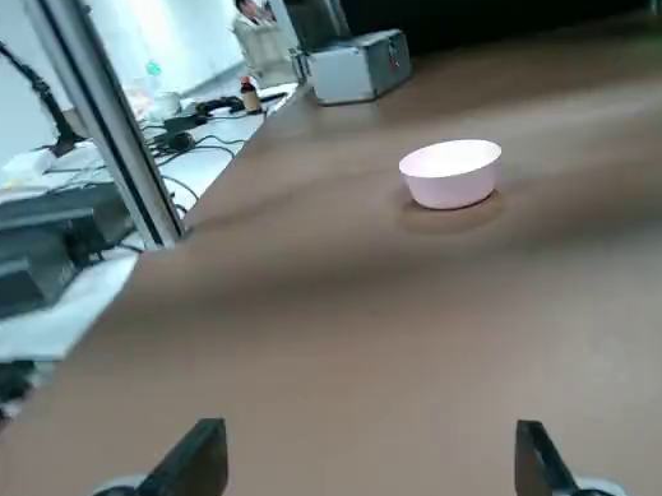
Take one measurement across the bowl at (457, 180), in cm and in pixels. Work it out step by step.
Actual span ≈ 10.3 cm
Edges: (402, 174), (494, 174)
Span in the image = 494 − 402 = 92 px
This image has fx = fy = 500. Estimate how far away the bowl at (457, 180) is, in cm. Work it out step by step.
Distance from the camera = focal length × actual span ÷ span in the image = 500 × 10.3 ÷ 92 = 56.0 cm
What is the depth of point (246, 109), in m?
1.363
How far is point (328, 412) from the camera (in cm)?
33.3
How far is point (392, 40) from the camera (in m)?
1.214
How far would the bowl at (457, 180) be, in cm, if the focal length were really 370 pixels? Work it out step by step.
Distance from the camera = focal length × actual span ÷ span in the image = 370 × 10.3 ÷ 92 = 41.4 cm
